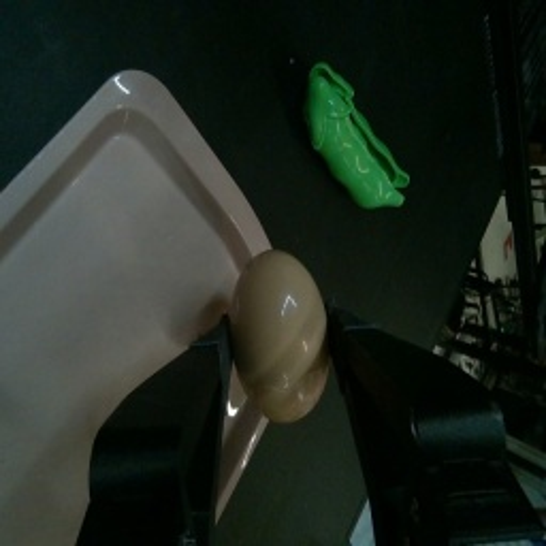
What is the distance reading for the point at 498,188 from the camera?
1.380ft

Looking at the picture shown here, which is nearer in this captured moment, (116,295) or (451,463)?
(451,463)

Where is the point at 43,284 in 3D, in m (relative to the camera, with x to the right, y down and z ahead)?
(-0.091, 0.003, 0.133)

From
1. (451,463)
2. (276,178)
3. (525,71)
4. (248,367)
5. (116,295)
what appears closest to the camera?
(451,463)

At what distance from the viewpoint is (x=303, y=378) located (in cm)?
12.2

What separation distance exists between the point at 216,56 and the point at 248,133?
0.109 ft

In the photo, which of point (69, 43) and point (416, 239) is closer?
point (69, 43)

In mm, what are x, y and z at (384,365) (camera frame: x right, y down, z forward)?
(33, 19, 92)

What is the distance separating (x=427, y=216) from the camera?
31.6 centimetres

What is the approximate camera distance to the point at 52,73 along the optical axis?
0.418ft

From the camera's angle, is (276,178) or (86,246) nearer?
(86,246)

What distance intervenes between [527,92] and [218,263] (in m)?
0.453

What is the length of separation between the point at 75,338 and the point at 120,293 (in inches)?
0.90

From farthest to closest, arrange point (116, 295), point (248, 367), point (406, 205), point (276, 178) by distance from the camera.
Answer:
point (406, 205), point (276, 178), point (116, 295), point (248, 367)

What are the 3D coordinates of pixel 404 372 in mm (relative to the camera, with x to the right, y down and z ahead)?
(36, 19, 88)

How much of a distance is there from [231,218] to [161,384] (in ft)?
0.319

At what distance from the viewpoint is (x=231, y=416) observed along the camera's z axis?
0.197 meters

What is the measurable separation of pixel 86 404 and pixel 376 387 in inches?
4.95

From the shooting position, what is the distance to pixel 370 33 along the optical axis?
0.782 ft

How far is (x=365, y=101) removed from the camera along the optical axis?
24.3 cm

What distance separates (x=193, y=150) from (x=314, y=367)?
95 mm

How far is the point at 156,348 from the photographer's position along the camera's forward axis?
16.4cm

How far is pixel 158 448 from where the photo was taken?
0.071 metres
